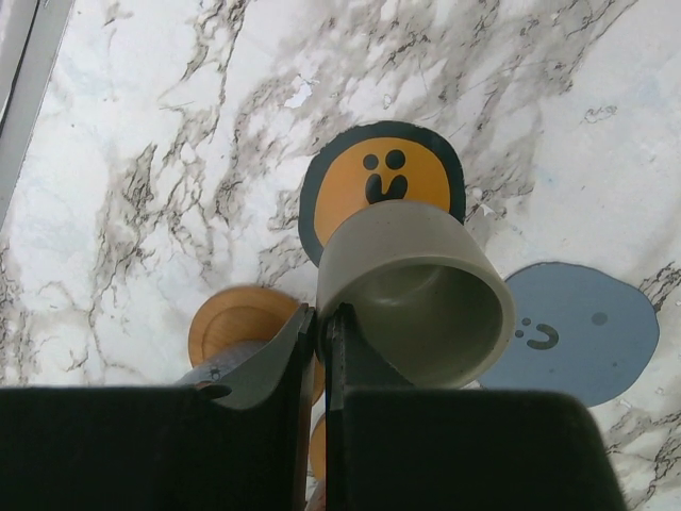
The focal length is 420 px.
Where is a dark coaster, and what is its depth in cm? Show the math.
Pixel: (388, 160)
Edges: (300, 206), (457, 159)
Size in the image = √((457 - 300)² + (206 - 159)²) = 164 px
True size ≈ 8.3 cm
Distance from the camera = focal length × true size / size in the image = 420 × 8.3 / 164 = 21.3 cm
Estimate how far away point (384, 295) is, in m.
0.183
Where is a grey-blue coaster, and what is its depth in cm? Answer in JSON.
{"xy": [587, 329], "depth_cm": 20.7}
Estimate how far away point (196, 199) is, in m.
0.236
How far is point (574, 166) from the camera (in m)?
0.189
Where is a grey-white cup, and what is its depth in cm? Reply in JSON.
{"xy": [433, 306], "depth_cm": 17.5}
